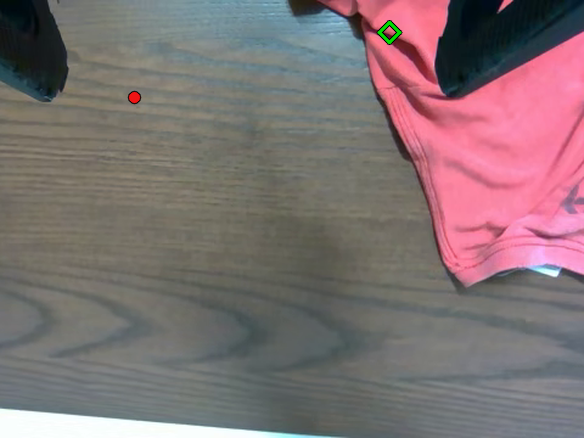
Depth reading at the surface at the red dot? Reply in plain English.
It's about 12.5 in away.
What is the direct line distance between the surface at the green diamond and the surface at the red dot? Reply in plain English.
Somewhere around 8.1 in.
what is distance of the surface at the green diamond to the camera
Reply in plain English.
It's roughly 11.7 in from the lens.
